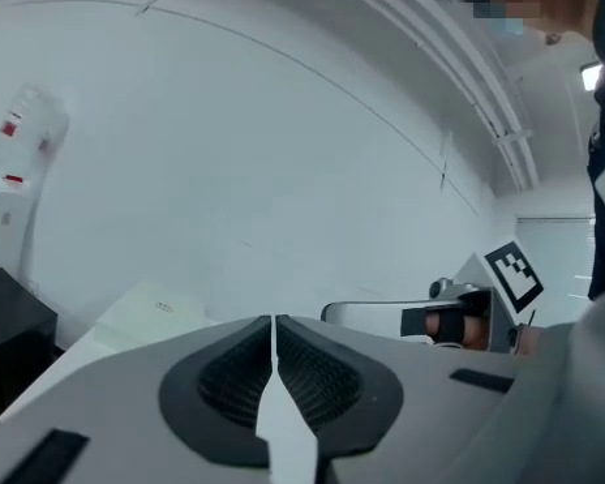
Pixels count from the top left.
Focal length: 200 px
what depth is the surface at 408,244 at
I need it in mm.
About 1293 millimeters.
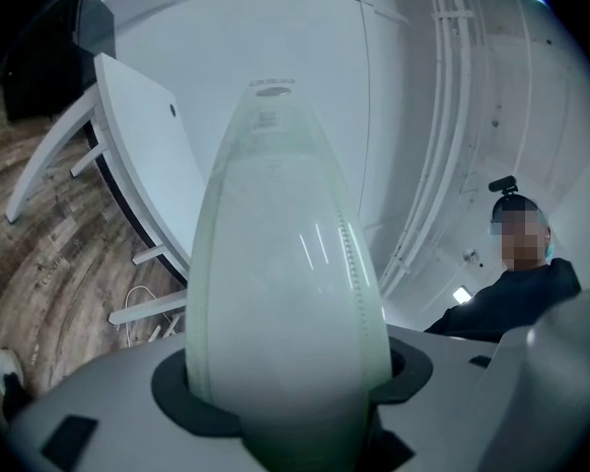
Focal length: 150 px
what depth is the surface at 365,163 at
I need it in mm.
About 1343 millimeters.
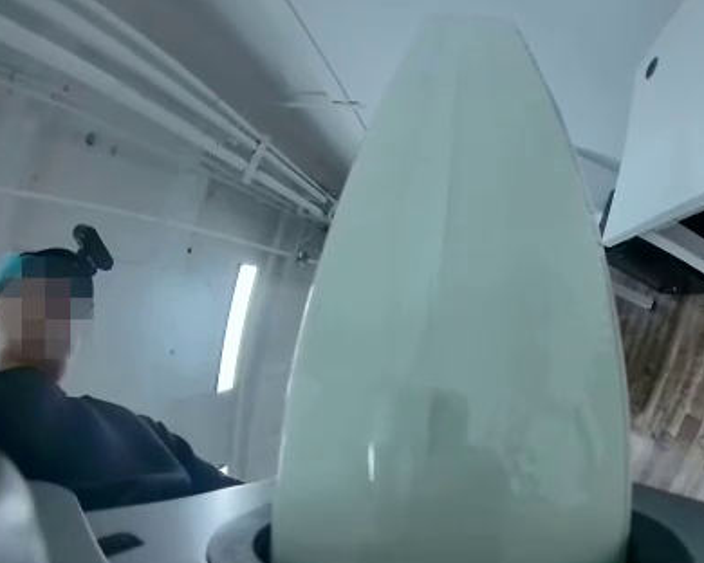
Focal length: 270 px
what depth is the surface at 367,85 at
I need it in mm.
About 1503 millimeters.
